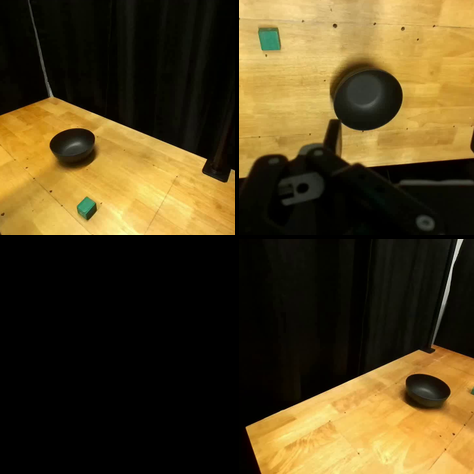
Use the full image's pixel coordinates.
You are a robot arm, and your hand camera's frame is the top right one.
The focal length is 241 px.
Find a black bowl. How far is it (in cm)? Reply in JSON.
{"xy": [367, 100], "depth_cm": 53.6}
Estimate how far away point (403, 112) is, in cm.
58.1
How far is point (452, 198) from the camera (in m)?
0.090
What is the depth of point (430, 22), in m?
0.479
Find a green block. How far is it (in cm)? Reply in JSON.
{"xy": [269, 39], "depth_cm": 43.2}
